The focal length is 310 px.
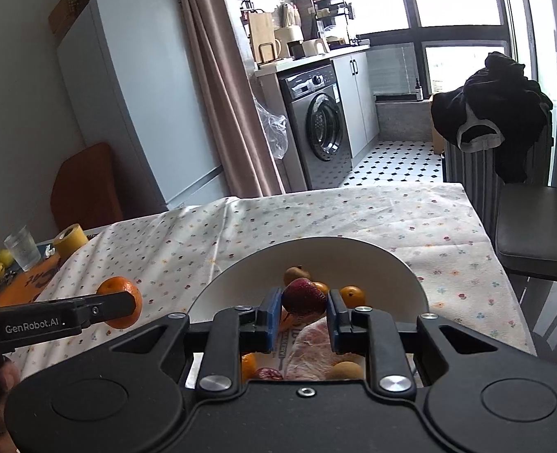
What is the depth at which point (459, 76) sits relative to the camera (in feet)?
6.674

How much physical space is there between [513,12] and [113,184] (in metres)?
2.653

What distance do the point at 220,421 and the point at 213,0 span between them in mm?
1415

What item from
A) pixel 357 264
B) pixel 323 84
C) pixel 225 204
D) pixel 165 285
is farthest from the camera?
pixel 323 84

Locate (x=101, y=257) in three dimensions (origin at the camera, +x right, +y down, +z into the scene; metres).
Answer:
(-0.336, 0.058, 0.509)

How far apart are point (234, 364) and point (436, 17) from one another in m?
2.787

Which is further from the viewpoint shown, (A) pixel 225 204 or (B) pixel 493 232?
(B) pixel 493 232

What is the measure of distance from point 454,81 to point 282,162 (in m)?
1.729

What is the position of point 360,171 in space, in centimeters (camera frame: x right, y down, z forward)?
(61.3, -41.7, 222.5)

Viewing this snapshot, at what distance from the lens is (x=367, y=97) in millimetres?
2349

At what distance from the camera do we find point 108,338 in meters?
0.321

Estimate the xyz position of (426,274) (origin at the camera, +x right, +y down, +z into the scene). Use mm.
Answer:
(145, 48, 276)

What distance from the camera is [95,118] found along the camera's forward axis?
1.073 metres

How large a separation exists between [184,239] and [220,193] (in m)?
0.862

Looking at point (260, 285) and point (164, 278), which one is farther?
point (164, 278)

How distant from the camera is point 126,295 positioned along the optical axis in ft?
0.660

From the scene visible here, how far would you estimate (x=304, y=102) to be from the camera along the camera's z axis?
1674 millimetres

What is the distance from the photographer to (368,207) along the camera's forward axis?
1.355 ft

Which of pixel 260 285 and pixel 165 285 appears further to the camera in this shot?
pixel 165 285

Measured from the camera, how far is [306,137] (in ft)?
5.661

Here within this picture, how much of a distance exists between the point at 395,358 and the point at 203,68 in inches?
50.70

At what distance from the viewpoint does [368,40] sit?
7.415ft

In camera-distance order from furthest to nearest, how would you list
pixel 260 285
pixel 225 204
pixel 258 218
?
pixel 225 204 > pixel 258 218 > pixel 260 285
